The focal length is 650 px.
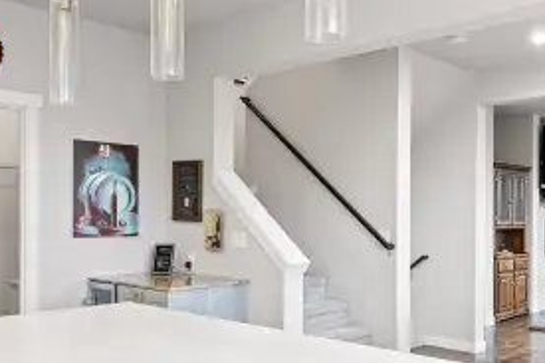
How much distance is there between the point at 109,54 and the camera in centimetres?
498

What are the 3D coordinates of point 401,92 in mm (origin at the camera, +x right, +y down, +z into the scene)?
(1022, -697, 5057)

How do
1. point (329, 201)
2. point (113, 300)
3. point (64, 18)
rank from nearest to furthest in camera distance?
point (64, 18) → point (113, 300) → point (329, 201)

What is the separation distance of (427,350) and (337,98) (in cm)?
246

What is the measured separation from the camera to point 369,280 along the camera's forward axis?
5162 mm

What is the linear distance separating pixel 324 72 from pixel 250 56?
4.28 ft

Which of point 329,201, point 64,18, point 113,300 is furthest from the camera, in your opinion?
point 329,201

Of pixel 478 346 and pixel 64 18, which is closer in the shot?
pixel 64 18

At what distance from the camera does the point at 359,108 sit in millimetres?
5314

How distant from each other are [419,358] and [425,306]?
4.42 metres

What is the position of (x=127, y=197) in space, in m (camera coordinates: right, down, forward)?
(-1.04, 0.13, 5.02)

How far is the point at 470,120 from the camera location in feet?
19.5

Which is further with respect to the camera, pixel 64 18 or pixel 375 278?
pixel 375 278

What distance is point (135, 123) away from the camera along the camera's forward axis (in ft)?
16.7

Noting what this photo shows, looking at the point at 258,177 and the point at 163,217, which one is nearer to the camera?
the point at 163,217

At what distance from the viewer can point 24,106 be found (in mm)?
4567

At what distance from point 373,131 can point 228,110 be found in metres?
1.17

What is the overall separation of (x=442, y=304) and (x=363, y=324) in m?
1.21

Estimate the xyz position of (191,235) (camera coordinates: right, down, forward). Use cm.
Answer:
(-58, 41, 497)

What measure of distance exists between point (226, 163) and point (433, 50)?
6.46 ft

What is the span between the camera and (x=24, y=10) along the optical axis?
15.1ft

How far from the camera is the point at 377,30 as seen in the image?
359 centimetres

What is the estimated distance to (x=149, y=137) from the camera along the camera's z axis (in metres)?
5.15
